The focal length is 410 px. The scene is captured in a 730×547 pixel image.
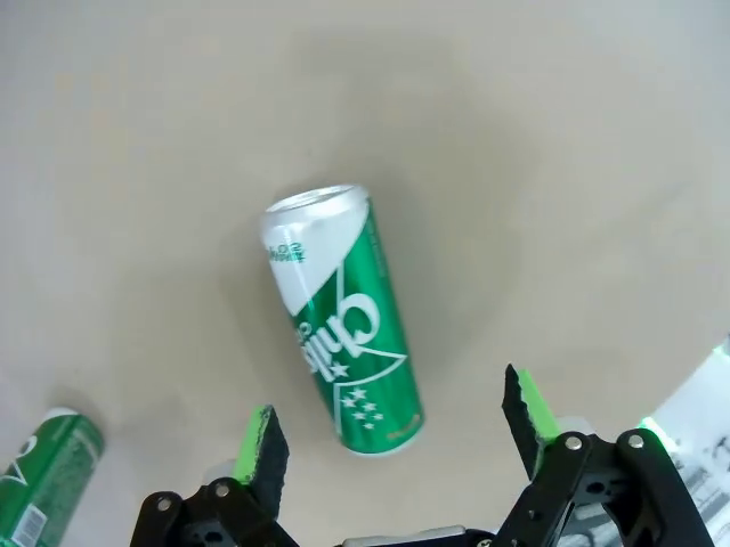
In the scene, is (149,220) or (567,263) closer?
(149,220)

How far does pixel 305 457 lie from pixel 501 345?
0.152m

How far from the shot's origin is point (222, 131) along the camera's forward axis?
19.1cm

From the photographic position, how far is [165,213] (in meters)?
0.201

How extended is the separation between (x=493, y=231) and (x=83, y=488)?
1.019 feet

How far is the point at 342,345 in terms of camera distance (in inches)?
7.31

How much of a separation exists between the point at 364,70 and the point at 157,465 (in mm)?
294

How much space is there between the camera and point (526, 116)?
0.675 feet

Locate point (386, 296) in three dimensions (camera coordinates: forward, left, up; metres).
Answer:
(0.190, -0.006, -0.001)

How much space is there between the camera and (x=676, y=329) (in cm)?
27.0

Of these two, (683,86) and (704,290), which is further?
(704,290)

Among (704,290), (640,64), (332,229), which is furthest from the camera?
(704,290)

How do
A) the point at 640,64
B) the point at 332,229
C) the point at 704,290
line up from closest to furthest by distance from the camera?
the point at 332,229
the point at 640,64
the point at 704,290

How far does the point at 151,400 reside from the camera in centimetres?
23.8

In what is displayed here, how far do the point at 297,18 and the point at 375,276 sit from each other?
13.9 centimetres

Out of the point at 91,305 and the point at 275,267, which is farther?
the point at 91,305

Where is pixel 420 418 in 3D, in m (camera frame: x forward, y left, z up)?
(0.223, -0.026, -0.070)

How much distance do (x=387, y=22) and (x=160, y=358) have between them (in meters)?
0.232

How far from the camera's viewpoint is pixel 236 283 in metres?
0.219

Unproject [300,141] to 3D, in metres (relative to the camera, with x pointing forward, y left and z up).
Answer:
(0.199, 0.037, 0.078)

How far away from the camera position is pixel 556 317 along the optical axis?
9.87 inches

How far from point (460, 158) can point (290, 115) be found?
9.2cm

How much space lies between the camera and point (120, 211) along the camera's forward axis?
0.645 ft
